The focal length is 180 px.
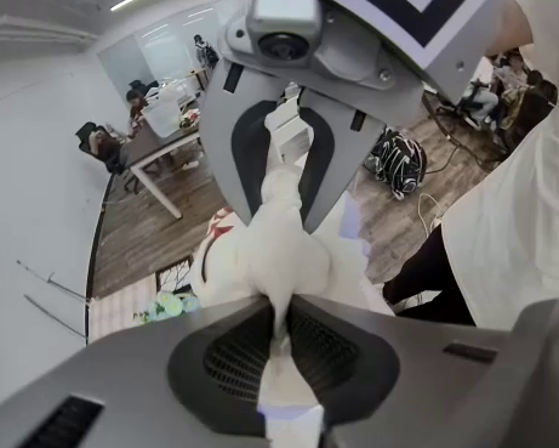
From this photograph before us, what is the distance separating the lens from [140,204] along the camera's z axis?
1922mm

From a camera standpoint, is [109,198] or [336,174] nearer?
[336,174]

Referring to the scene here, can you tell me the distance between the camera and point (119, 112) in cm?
285.4

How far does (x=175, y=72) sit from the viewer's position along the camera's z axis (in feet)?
10.711

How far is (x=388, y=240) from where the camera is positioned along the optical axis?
1203 mm

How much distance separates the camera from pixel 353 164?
11.4 cm

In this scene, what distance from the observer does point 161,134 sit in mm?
1138

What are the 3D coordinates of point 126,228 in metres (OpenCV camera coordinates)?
(-1.753, 0.089, 1.754)

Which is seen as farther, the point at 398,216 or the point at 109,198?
the point at 109,198

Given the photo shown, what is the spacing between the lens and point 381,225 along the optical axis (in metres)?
1.274

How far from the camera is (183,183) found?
6.334ft

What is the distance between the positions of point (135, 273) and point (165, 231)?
1.632 feet

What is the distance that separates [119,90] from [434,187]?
623.1cm

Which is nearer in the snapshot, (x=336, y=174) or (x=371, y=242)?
(x=336, y=174)

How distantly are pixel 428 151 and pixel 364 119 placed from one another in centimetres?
218.3

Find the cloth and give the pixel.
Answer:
(283, 253)

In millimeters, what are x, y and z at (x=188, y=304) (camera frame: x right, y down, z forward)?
(-185, 168, 344)

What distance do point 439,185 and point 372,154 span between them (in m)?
0.690
